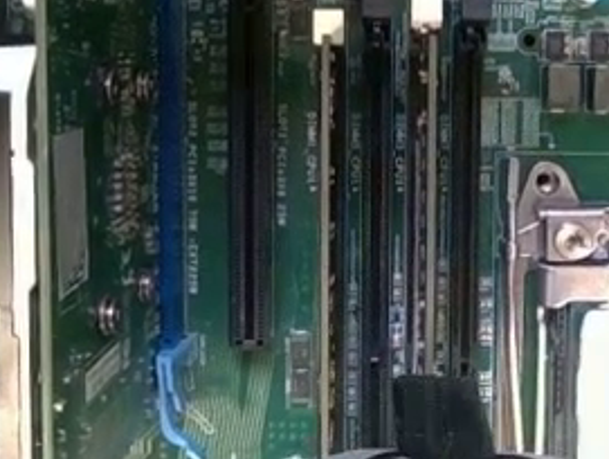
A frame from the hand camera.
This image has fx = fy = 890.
- Of point 513,120 and point 37,284, which is a longer way from the camera?
- Point 513,120
- Is point 311,316 more remote from the camera than point 113,127? Write 1 for yes and 0 for no.
- 1
- From this vantage point, how far off is point 412,282?
- 20.3 centimetres
- How far off is point 297,221 from whoever took this picture?
- 20.6 centimetres
- Compute the depth of point 601,23 in camera coordinates.
- 19.3 centimetres
